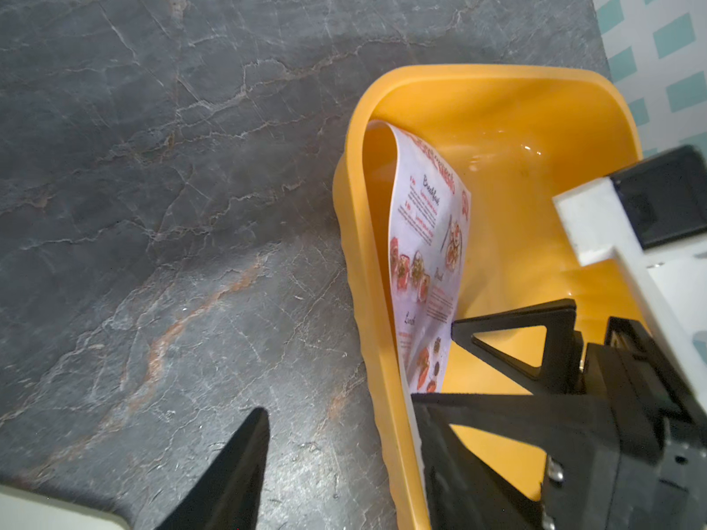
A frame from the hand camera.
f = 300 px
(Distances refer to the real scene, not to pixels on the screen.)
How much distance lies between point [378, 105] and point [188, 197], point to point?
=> They're about 12.0 centimeters apart.
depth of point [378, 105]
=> Maybe 14.7 centimeters.
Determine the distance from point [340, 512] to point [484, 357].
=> roughly 14.1 centimeters
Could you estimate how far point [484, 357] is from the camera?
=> Roughly 22.5 centimeters.
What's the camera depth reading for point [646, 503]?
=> 9.8 centimeters or so.
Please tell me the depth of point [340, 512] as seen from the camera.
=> Looks like 20.0 centimeters.
